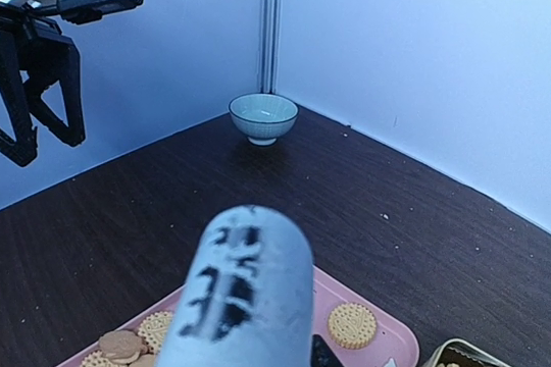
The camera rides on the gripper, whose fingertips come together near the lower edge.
To aim the arm at the pink tray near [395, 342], jog it 14.4 centimeters right and 17.9 centimeters down.
Moving straight along its axis, the tool tip reaches the level of the pink tray after 12.7 centimeters.
